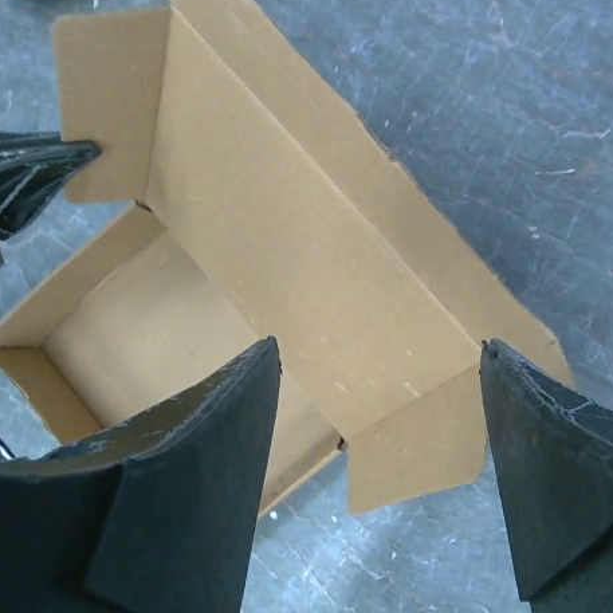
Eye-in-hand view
Find the left/right offset of the box at (291, 238) relative to the tips of the gripper. Give it in centimetres. Answer in JSON. Use signs: + is right.
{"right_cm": -5.3}
What's the distance to the box at (291, 238) from the camera position? Give it in centimetres. Answer in JSON.
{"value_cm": 31.5}
